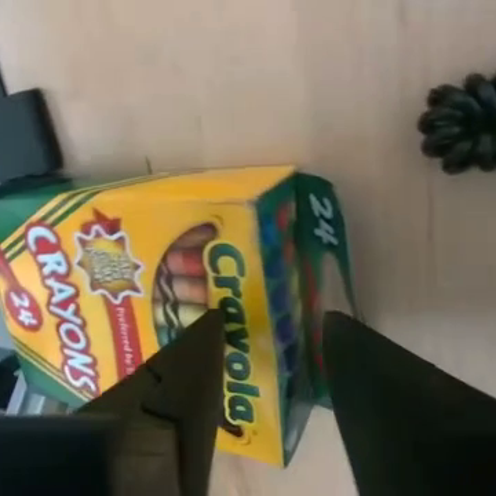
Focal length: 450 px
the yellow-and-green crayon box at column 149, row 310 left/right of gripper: Left
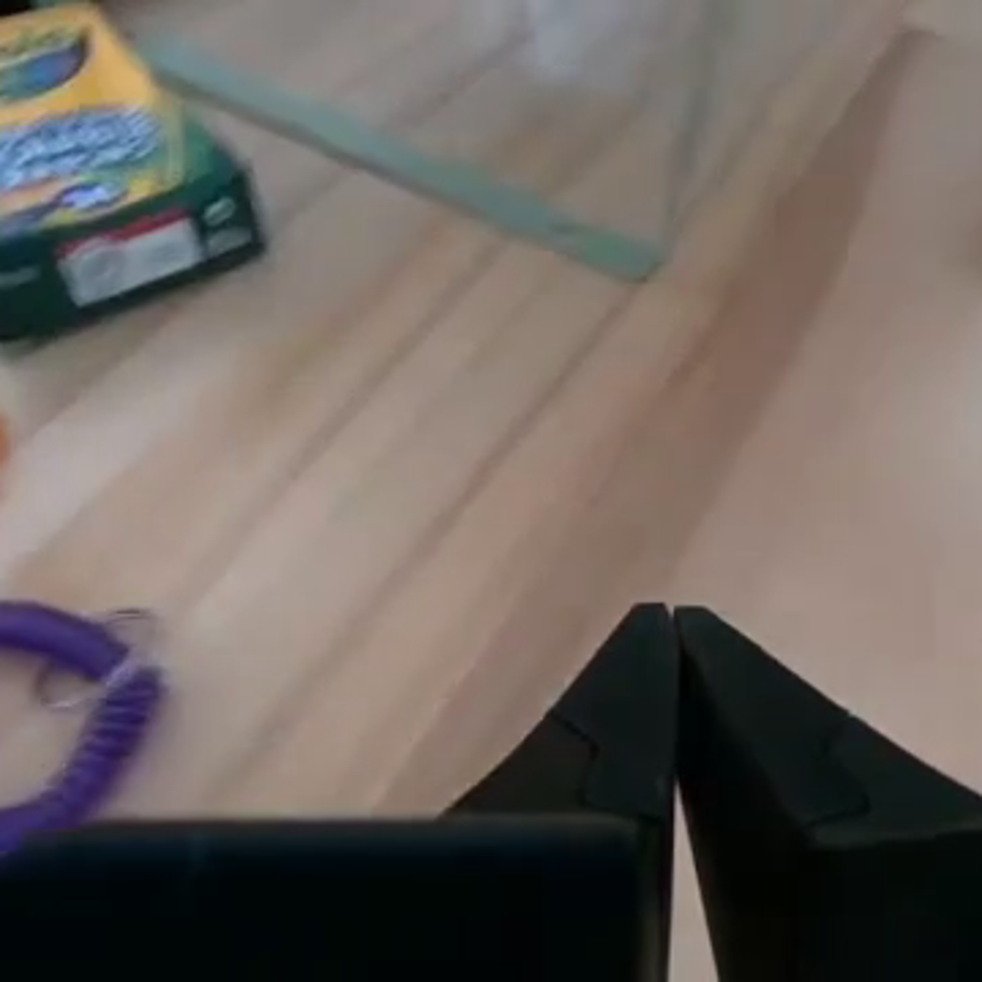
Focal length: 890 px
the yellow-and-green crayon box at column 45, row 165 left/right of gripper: Left
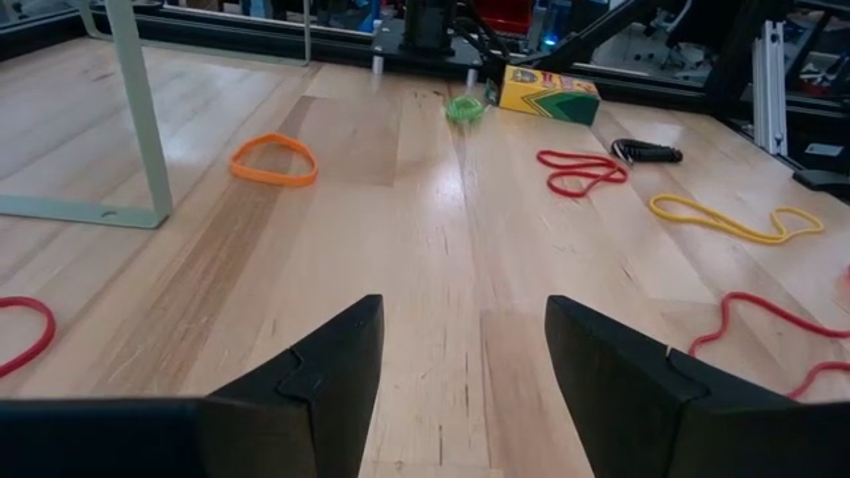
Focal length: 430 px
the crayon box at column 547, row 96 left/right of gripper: Right
